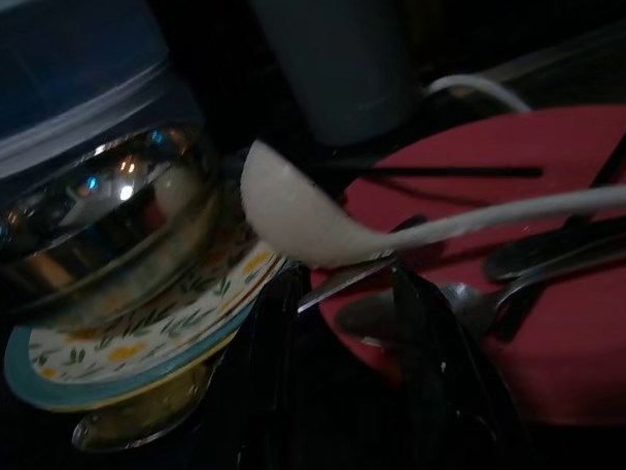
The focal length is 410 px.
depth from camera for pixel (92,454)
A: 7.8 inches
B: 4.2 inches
A
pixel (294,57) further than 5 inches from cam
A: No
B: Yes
B
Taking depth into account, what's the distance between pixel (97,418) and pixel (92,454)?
0.6 inches
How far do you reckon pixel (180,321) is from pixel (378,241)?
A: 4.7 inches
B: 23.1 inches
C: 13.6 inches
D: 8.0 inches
A
